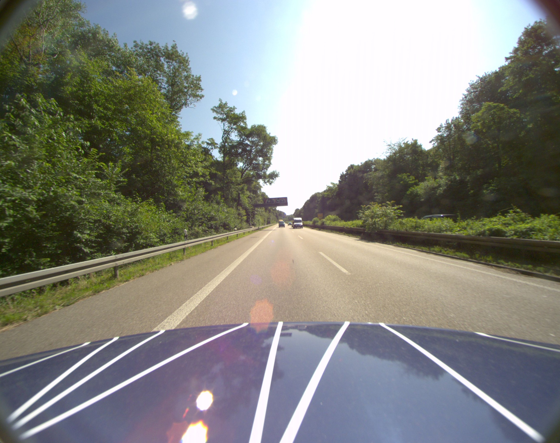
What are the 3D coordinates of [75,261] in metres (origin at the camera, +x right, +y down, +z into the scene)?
(-6.34, 1.15, 6.05)

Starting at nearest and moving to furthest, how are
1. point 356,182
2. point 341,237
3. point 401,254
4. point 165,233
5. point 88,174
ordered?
point 88,174 → point 401,254 → point 165,233 → point 341,237 → point 356,182

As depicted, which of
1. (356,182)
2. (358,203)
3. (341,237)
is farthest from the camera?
(356,182)

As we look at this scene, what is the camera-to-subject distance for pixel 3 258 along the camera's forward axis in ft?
14.6

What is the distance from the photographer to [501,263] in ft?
20.2

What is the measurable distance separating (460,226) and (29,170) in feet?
53.8

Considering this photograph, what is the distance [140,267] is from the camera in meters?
8.60

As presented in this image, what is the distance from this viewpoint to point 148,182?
1268cm

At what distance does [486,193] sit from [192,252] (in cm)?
3003

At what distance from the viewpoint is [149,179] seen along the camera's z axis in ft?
45.1

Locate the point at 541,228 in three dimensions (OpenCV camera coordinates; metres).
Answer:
(8.23, 0.16, 6.21)

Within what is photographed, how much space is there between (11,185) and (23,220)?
146 centimetres

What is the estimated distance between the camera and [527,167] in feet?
59.5

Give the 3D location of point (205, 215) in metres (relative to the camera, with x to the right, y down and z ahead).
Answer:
(-6.81, -0.76, 17.67)

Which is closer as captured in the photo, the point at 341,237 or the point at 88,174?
the point at 88,174

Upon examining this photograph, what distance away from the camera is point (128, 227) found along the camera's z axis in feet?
25.7

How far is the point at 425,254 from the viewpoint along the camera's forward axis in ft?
29.3

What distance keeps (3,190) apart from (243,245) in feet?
35.2

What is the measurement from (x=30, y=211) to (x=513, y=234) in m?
13.7

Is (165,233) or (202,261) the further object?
(165,233)

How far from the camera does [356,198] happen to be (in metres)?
67.6

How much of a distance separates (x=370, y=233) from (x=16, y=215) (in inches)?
617

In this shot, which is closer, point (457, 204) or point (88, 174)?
point (88, 174)
